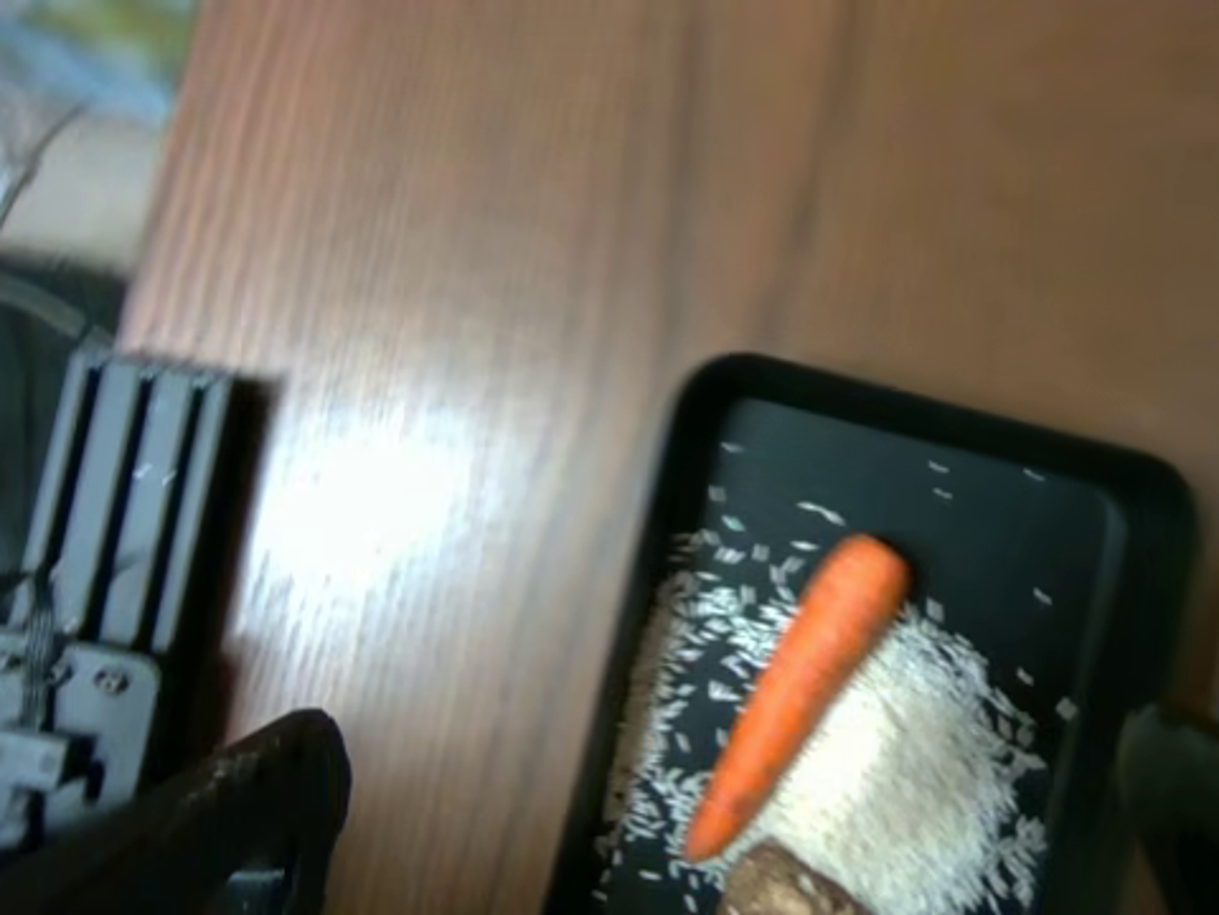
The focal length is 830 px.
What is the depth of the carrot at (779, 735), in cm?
30.3
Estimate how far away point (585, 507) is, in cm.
32.0
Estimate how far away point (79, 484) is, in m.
0.30
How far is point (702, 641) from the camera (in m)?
0.31
